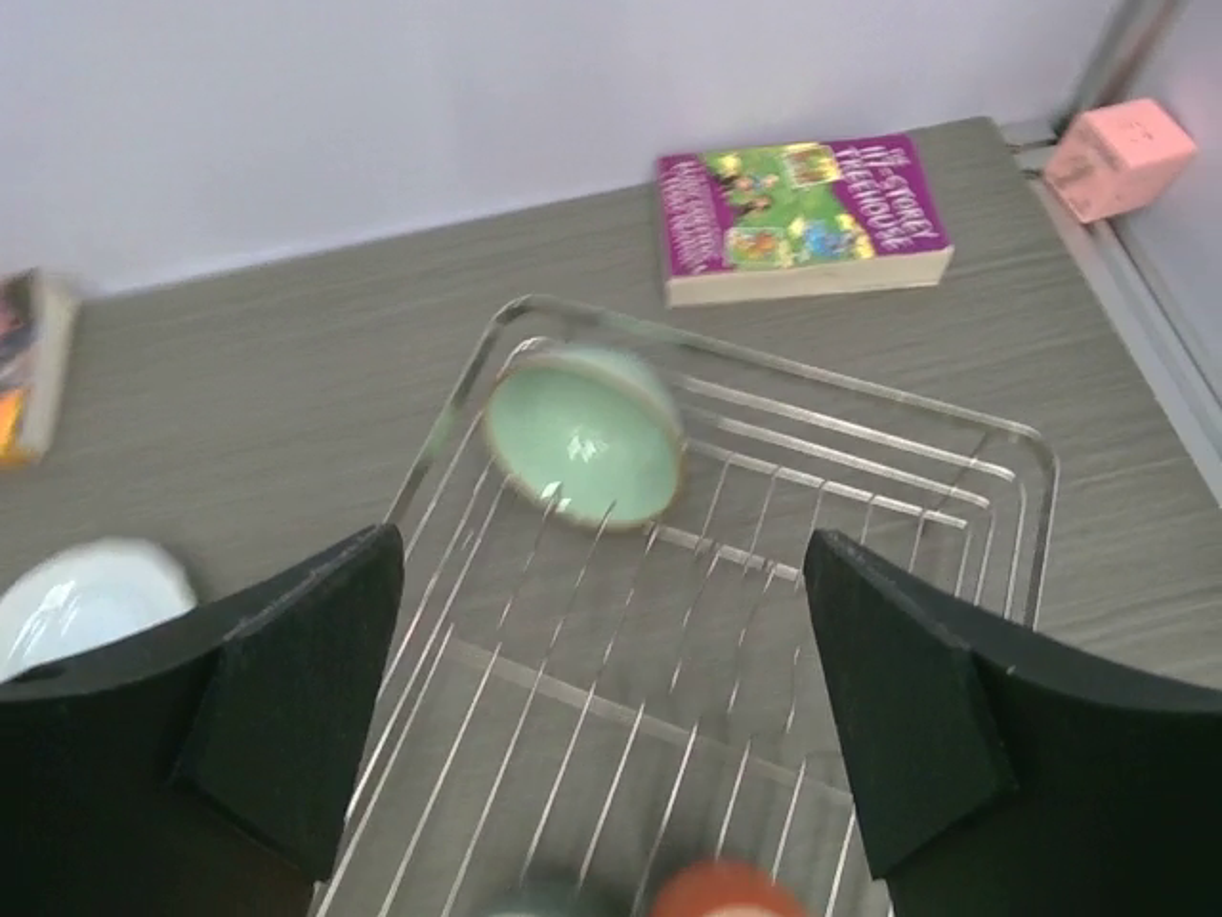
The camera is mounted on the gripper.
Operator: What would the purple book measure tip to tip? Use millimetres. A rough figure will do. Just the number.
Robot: 197
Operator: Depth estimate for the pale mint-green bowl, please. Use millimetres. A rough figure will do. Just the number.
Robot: 427
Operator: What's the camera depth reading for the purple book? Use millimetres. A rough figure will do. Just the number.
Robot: 543
